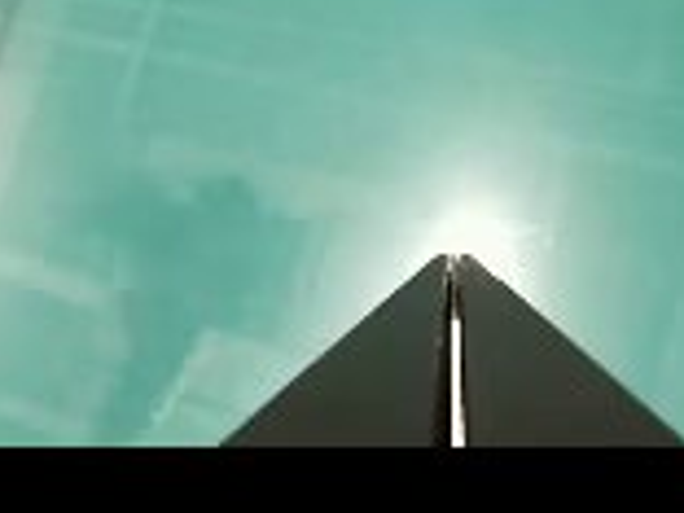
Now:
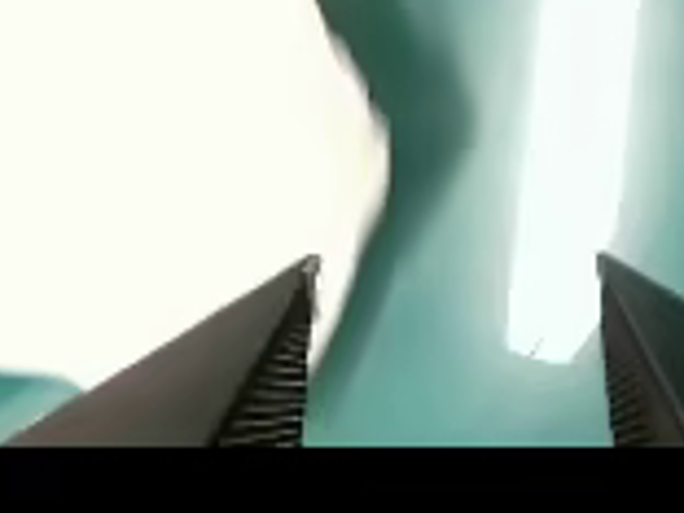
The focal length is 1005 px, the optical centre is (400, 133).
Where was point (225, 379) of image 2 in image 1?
on the gripper
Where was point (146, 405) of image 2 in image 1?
on the gripper
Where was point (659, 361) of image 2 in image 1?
on the gripper
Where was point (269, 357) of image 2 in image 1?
on the gripper
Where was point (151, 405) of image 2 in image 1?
on the gripper
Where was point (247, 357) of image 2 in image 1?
on the gripper
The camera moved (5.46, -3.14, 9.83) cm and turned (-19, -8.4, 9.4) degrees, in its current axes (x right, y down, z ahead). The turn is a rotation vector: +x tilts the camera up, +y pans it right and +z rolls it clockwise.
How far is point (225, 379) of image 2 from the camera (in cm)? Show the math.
Same point in image 1: it moves with the camera, so can't triangulate
Depth by eye ≈ 12.0 cm
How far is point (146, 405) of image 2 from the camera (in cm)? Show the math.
Same point in image 1: it moves with the camera, so can't triangulate
Depth by eye ≈ 11.1 cm
